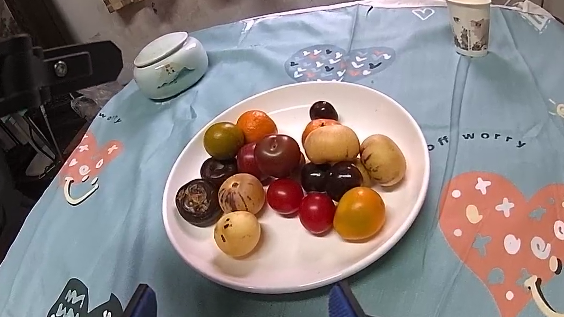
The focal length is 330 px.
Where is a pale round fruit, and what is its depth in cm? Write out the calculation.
Pixel: (238, 229)
Edge pixels: (213, 234), (260, 234)
Size in pixels = 260 - 213 = 47 px
True size: about 3.9 cm
Depth = focal length * true size / size in pixels = 330 * 3.9 / 47 = 27.4 cm
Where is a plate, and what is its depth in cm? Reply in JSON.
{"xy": [288, 261], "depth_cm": 26.3}
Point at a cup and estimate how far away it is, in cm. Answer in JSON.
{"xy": [468, 9], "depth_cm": 29.4}
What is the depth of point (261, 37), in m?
0.568
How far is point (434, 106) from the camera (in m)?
0.314
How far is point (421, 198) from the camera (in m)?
0.219
